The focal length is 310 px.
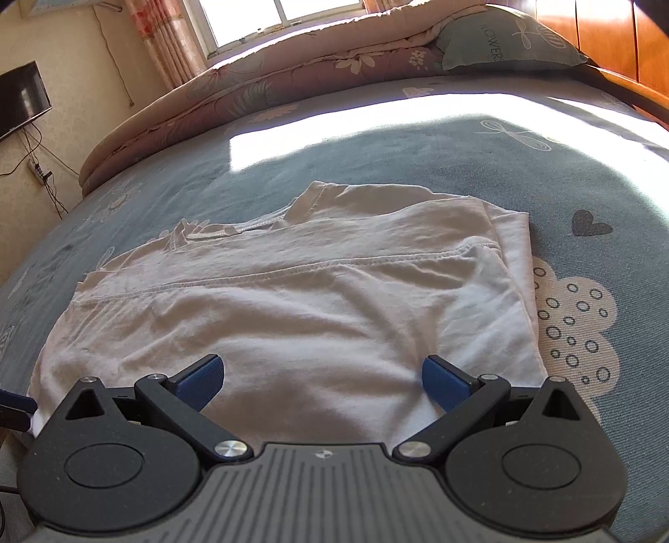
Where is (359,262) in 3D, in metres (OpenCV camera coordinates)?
(0.024, -0.016, 0.208)

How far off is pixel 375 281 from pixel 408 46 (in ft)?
2.936

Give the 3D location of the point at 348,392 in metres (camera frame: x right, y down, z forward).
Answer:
(0.012, 0.052, 0.147)

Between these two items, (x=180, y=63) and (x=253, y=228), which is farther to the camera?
(x=180, y=63)

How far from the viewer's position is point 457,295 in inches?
6.75

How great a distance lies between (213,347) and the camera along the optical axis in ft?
0.643

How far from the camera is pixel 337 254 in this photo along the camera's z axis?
8.67 inches

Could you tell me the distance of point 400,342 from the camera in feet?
0.525

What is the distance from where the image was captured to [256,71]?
804 mm

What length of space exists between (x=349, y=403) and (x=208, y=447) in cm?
9.6

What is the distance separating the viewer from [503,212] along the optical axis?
20.7cm

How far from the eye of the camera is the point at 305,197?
28.8 centimetres

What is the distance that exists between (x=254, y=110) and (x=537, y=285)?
971 mm

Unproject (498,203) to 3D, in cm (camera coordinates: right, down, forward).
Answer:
(14.7, -7.0, 22.6)

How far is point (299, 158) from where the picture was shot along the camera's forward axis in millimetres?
426

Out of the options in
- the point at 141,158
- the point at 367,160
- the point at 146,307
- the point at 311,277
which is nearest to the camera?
the point at 311,277

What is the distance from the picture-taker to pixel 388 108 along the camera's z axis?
0.502 meters

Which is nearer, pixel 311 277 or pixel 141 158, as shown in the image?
pixel 311 277

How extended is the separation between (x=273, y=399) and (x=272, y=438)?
21 mm

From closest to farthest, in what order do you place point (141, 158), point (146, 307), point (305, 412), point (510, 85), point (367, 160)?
point (305, 412) → point (146, 307) → point (367, 160) → point (510, 85) → point (141, 158)

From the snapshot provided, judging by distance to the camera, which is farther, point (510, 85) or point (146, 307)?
point (510, 85)

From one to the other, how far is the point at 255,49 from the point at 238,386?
105.0 centimetres

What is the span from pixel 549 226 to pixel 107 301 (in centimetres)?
43.4
